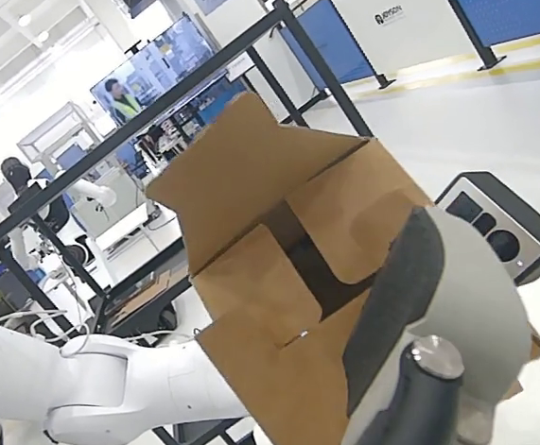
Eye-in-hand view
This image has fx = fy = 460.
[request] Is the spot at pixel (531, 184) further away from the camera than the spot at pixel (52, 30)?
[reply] no
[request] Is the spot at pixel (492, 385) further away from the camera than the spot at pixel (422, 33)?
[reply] no
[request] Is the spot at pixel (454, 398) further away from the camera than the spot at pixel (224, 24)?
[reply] no
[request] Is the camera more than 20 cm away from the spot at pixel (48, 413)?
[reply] yes
